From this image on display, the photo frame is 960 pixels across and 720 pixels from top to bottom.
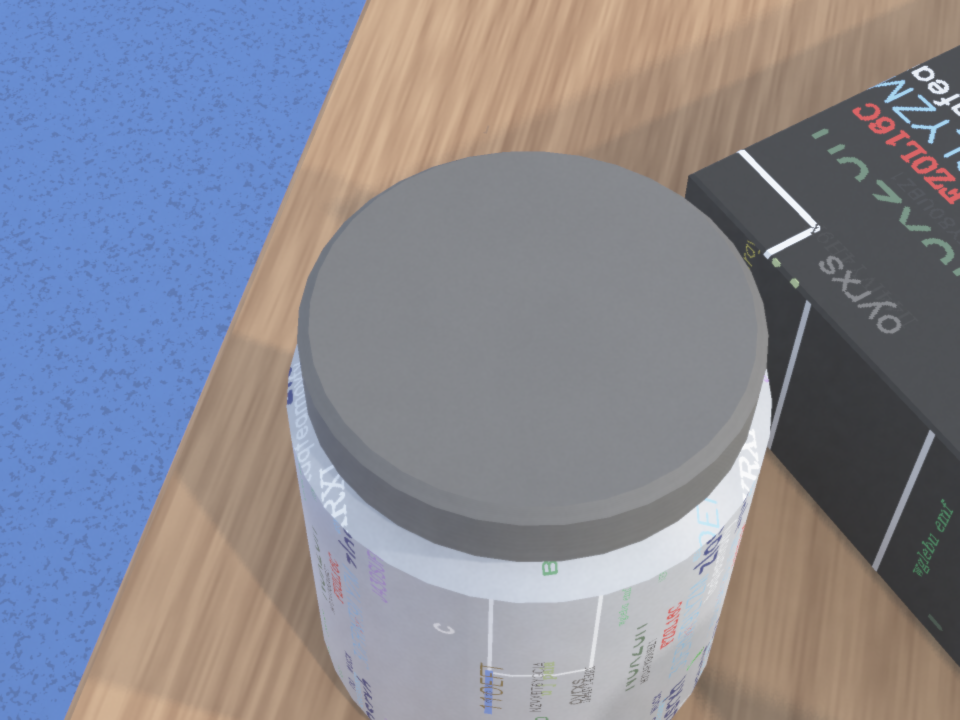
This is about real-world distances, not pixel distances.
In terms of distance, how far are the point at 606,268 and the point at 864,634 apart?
117mm

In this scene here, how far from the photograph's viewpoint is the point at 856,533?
337 mm

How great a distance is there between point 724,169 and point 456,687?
0.414 feet

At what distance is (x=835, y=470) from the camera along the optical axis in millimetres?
333

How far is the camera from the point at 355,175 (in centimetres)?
40.5

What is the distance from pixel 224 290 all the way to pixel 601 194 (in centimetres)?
115.8

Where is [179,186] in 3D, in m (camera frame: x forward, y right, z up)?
(1.473, -0.280, 0.162)

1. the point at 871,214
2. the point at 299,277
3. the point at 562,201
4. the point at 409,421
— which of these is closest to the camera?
the point at 409,421

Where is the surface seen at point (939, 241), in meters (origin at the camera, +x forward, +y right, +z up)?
(0.322, 0.093, 0.024)

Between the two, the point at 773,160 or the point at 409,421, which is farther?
the point at 773,160

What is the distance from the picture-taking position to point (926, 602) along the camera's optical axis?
1.064 ft

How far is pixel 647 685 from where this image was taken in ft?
0.933

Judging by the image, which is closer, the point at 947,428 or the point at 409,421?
the point at 409,421

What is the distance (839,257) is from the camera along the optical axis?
1.047ft

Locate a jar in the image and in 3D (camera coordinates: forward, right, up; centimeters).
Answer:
(526, 440), at (23.9, 0.7, -1.2)

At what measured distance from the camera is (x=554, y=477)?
23.5 cm

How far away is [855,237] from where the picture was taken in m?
0.322

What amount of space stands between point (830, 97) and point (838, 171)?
97mm
